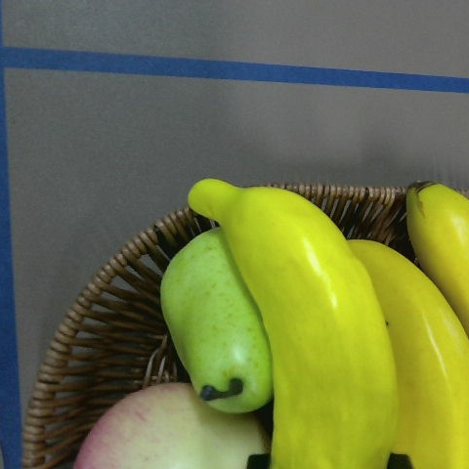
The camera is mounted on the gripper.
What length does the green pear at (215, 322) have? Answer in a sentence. I make the green pear at (215, 322) about 2.6 inches.
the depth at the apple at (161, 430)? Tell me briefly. Close to 6.5 inches.
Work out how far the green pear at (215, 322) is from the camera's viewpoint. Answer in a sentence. I'd estimate 6.2 inches.
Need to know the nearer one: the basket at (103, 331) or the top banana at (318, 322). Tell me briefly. Looks like the top banana.
